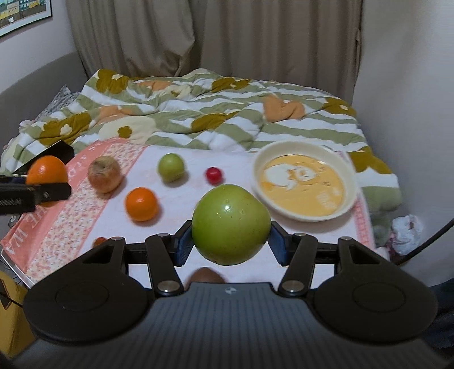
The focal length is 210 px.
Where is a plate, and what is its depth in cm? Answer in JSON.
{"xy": [273, 150], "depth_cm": 42.3}
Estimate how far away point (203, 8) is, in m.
1.051
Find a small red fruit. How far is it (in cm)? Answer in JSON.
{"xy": [213, 174], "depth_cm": 38.1}
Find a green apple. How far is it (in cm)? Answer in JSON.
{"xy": [230, 222], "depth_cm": 11.5}
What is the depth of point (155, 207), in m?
0.322
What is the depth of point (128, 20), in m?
1.051
